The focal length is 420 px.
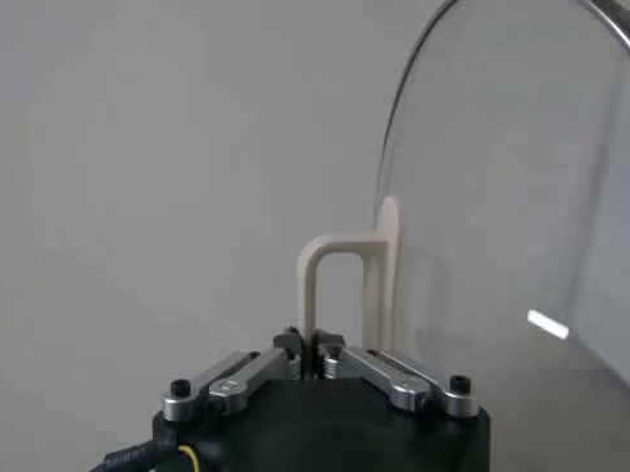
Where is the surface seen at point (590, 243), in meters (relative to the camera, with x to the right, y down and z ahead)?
(0.326, 0.009, 0.520)

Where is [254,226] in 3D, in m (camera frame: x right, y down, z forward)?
(-0.082, -0.013, 0.564)

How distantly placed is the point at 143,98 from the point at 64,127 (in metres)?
0.12

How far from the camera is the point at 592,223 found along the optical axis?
519mm

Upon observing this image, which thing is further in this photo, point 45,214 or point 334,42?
point 45,214

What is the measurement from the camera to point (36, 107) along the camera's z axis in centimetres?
54.6

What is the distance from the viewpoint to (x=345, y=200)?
0.55 m

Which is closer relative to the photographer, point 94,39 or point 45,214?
point 94,39

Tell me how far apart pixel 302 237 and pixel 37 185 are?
0.39m

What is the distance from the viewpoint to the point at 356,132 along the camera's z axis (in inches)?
20.68

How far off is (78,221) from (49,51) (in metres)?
0.23

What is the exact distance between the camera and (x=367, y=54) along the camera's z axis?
50.2cm

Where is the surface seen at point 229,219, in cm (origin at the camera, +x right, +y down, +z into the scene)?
(-11.7, -2.1, 56.5)

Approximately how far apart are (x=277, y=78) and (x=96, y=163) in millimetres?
274

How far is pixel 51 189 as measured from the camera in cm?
57.3

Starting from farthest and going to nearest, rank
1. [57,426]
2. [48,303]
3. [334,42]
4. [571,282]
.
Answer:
[57,426]
[48,303]
[571,282]
[334,42]

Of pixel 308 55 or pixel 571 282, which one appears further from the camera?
pixel 571 282

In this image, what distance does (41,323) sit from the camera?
0.63 metres

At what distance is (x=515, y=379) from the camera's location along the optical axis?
23.04 inches

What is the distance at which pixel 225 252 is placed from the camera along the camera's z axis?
57.7cm

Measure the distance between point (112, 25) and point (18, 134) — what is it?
0.21 meters

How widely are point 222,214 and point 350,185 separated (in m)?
0.17

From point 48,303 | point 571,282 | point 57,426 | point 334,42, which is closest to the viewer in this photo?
point 334,42
